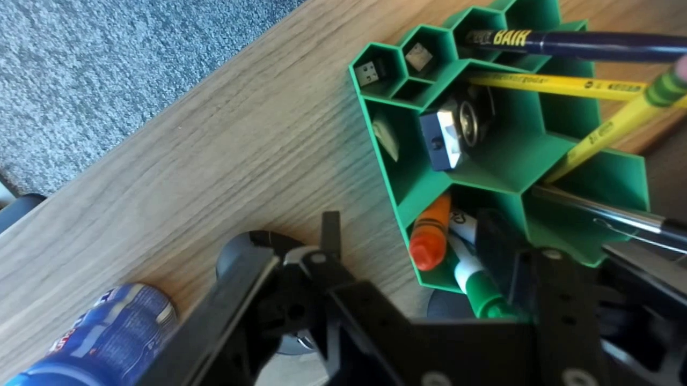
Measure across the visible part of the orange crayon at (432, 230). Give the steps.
Physical size ≈ 1.3 cm
Endpoints: (413, 228), (446, 232)
Size in pixels = √((446 - 413)² + (232 - 228)²) = 33 px
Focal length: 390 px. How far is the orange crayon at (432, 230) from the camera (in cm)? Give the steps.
Distance = focal length × physical size / size in pixels = 390 × 1.3 / 33 = 15.4 cm
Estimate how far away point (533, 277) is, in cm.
11.5
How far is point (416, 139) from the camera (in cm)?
20.0
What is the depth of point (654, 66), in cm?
22.9
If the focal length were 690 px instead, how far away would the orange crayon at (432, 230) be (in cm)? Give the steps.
Distance = focal length × physical size / size in pixels = 690 × 1.3 / 33 = 27.2 cm
